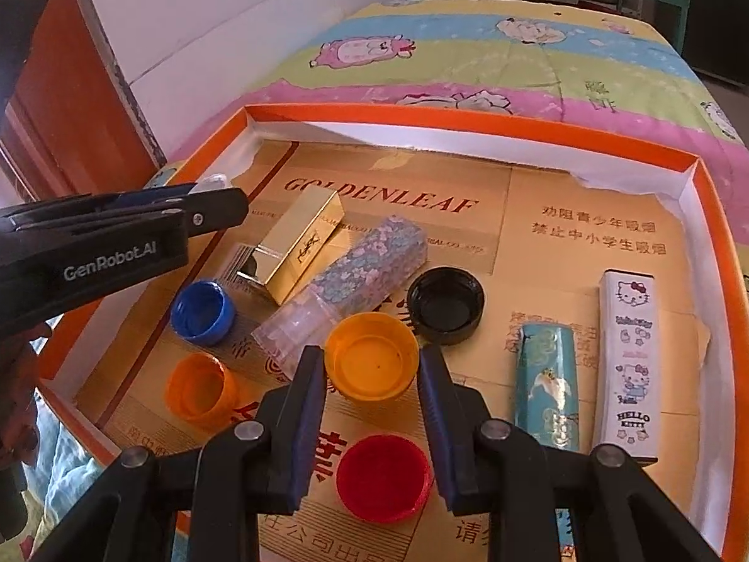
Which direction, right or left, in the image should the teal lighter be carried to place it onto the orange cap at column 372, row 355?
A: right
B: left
B: left
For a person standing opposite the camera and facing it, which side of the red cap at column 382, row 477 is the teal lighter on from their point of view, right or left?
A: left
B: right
A: left
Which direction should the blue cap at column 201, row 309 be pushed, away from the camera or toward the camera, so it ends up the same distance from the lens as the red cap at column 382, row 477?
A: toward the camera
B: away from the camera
A: toward the camera
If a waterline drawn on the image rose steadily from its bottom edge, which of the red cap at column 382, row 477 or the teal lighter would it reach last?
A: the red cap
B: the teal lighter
B: the teal lighter
